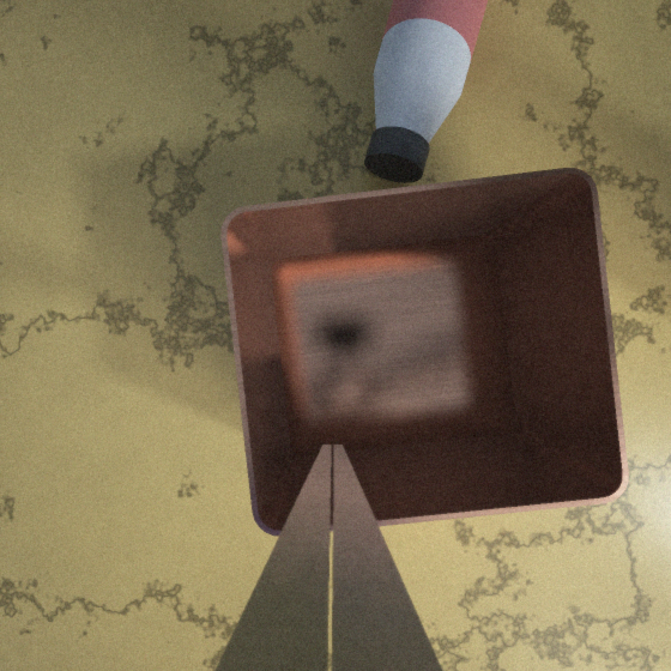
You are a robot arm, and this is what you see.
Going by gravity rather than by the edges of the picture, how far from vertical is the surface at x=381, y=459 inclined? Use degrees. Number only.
0
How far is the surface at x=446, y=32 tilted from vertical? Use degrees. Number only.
74
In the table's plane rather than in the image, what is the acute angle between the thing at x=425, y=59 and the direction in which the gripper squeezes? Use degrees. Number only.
75
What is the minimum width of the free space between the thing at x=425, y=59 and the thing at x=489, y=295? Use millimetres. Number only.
26
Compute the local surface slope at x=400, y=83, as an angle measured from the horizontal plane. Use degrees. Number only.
30
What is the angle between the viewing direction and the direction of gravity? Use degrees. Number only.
1
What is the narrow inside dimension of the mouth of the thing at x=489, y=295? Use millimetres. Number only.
111
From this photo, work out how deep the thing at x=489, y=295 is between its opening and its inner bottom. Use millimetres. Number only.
82
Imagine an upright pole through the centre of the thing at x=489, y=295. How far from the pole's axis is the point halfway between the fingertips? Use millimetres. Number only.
42
